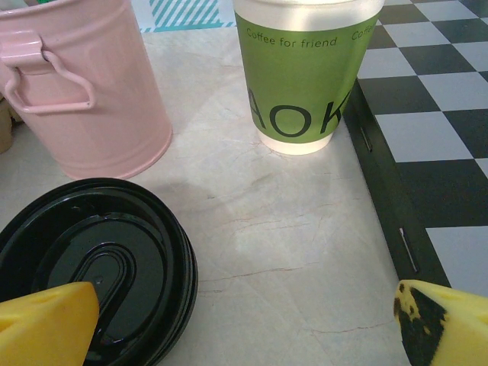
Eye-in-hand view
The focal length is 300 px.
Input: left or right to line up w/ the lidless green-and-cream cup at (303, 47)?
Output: right
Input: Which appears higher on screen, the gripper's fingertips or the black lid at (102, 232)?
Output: the black lid at (102, 232)
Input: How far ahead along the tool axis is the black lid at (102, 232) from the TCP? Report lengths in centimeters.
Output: about 5.7 centimeters
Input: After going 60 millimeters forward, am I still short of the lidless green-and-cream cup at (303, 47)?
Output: yes
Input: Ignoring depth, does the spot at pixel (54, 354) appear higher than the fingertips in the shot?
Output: no
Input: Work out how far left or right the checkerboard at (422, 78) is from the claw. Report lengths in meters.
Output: 0.122 meters to the right
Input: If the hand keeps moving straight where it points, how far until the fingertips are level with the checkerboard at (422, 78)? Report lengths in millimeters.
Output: about 146 millimeters
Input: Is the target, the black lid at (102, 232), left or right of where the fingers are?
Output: left
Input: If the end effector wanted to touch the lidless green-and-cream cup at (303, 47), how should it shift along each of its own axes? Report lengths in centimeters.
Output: 3.0 centimeters to the right, 6.8 centimeters up, 9.7 centimeters forward
